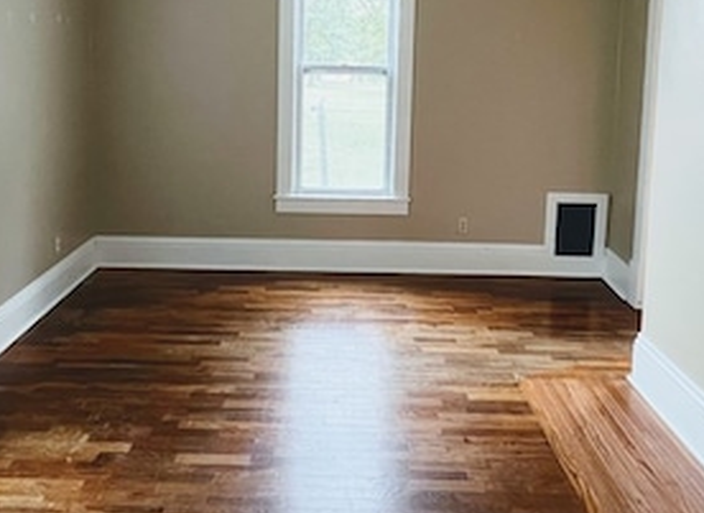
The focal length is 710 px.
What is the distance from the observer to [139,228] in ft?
16.4

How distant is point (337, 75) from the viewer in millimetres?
4755

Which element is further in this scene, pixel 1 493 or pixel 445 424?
pixel 445 424

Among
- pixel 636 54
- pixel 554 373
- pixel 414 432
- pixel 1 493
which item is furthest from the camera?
pixel 636 54

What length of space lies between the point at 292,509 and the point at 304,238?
267 cm

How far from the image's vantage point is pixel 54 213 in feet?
13.9

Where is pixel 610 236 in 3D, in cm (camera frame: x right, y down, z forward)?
(176, -18, 496)

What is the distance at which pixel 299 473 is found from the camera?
2.74 m

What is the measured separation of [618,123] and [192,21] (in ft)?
9.70

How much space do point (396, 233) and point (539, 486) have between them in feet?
8.23

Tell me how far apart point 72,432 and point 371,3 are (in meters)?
3.18

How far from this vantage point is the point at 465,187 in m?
4.93

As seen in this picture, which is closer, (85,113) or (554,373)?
(554,373)

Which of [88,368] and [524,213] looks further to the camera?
[524,213]

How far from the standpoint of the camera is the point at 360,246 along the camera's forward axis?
16.5ft

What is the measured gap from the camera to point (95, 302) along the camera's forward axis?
437cm

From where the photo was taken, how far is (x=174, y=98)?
4.74 metres

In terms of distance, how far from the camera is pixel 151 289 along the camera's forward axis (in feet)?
15.1

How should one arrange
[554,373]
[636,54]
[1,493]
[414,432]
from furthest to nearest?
1. [636,54]
2. [554,373]
3. [414,432]
4. [1,493]

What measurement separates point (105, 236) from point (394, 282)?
2.03 metres

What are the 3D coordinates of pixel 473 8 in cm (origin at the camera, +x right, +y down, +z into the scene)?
(81, -167, 458)

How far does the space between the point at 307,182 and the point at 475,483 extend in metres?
2.72

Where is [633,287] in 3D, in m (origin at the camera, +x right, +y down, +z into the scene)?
(1.74, 0.15, 4.59)
